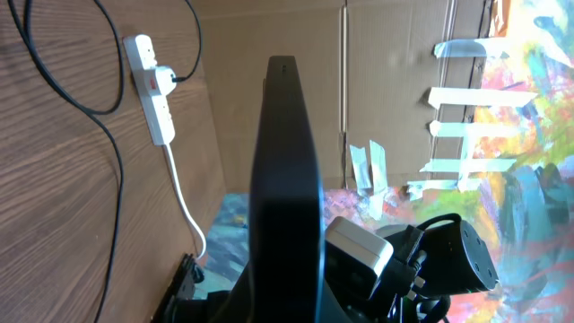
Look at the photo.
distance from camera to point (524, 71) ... 907 millimetres.
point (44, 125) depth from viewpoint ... 343 millimetres.
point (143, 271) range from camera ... 526 millimetres.
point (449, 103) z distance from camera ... 934 millimetres.
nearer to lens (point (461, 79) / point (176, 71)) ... Point (176, 71).
